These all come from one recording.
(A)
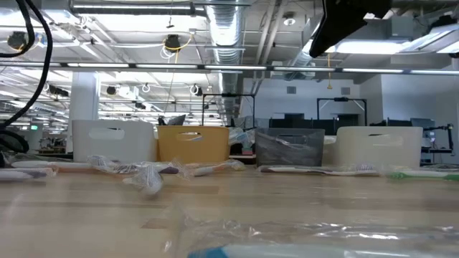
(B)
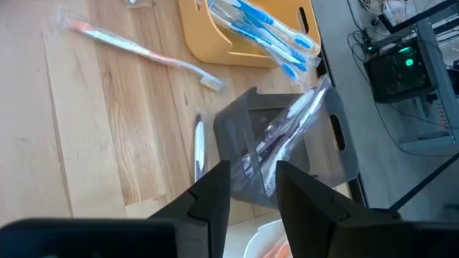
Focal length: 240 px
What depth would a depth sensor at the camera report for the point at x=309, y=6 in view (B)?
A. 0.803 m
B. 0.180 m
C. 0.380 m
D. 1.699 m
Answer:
C
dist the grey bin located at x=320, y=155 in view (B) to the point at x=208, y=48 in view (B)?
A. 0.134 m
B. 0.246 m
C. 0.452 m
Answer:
B
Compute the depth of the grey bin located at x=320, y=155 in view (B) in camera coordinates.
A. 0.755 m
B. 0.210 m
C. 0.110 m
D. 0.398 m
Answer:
D
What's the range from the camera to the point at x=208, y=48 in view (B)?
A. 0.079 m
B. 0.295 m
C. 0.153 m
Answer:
B
